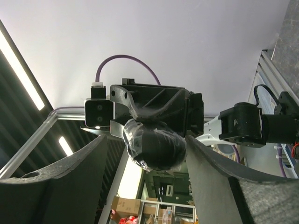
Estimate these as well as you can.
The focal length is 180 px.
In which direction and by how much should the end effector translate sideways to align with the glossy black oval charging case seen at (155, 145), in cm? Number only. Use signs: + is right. +0.5
